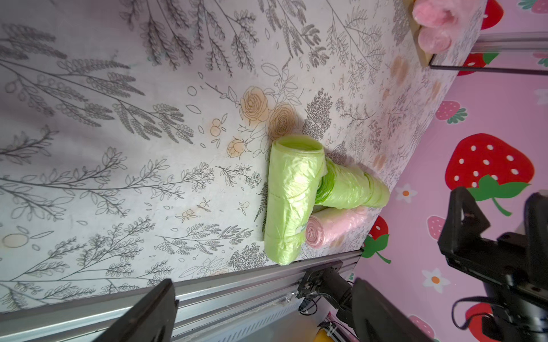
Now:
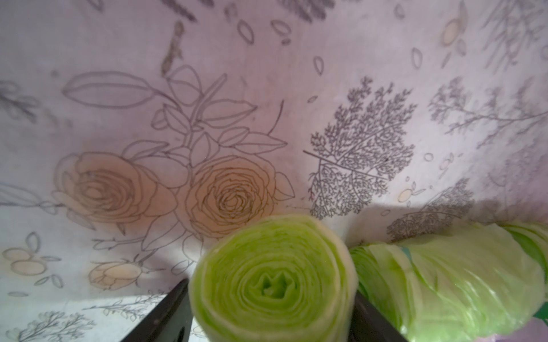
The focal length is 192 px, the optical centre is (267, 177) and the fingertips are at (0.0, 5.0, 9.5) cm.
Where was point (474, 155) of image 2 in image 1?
[346, 130]
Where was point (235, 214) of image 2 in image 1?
[281, 130]
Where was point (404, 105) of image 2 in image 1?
[330, 101]
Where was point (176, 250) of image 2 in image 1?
[259, 142]
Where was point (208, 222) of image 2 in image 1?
[272, 131]
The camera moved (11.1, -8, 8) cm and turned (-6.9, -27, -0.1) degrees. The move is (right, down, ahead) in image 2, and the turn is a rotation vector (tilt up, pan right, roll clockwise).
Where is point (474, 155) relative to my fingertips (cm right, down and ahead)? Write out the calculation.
Same point in image 1: (346, 130)
Lens distortion: small
Without the rotation = (346, 130) rotated by (6.9, 27, 0.1) degrees = (500, 78)
Shift in y = 78 − 155 = -77 px
Pixels from centre = 78 − 177 = -99 px
Depth = (focal length × move down − pixels from centre × move ahead) / shift = (192 × (-8) − (-99) × 8) / (-77) = (-1536 − (-792)) / (-77) = -744 / (-77) = 9.7 cm
Right of the camera = (x − centre x) × depth / focal length = (474 − 267) × 9.7 / 192 = 10.5 cm
Down from the camera = (y − centre y) × depth / focal length = (155 − 177) × 9.7 / 192 = -1.1 cm
Offset = (right, down, depth) − fingertips = (10.5, -1.1, 9.7) − (0.0, 5.0, 9.5) = (10.5, -6.1, 0.2) cm
Between the fingers? no
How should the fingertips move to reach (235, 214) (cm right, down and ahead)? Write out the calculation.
Same point in image 1: (281, 130)
Lens distortion: small
Without the rotation = (281, 130) rotated by (6.9, 27, 0.1) degrees = (386, 94)
Shift in x = 386 − 235 = 151 px
Pixels from centre = 386 − 267 = 119 px
Depth = (focal length × move right − pixels from centre × move ahead) / shift = (192 × 11.1 − 119 × 8) / 151 = (2131.2 − 952) / 151 = 1179.2 / 151 = 7.8 cm
Right of the camera = (x − centre x) × depth / focal length = (235 − 267) × 7.8 / 192 = -1.3 cm
Down from the camera = (y − centre y) × depth / focal length = (214 − 177) × 7.8 / 192 = 1.5 cm
Offset = (right, down, depth) − fingertips = (-1.3, 1.5, 7.8) − (0.0, 5.0, 9.5) = (-1.3, -3.5, -1.7) cm
Between the fingers? no
